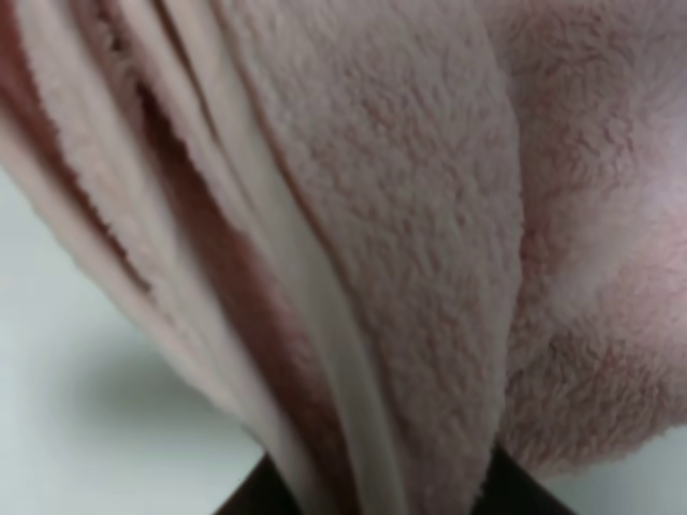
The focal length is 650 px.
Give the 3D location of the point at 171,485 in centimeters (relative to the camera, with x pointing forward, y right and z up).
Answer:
(14.0, -3.8, -4.8)

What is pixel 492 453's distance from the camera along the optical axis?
9.0 cm

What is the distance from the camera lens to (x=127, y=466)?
0.449ft

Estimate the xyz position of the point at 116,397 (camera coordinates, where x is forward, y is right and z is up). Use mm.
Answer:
(135, -48, -28)

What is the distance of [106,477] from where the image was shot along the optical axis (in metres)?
0.14

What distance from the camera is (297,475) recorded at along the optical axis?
0.09 m

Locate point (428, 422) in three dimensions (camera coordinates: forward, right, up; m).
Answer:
(0.085, 0.010, -0.021)

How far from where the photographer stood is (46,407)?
0.432 feet

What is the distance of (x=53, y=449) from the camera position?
0.13 metres

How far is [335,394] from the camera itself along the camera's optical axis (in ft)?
0.27

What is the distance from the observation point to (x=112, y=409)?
0.14 meters

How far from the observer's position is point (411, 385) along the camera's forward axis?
0.08 metres

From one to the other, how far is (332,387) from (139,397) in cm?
6.9
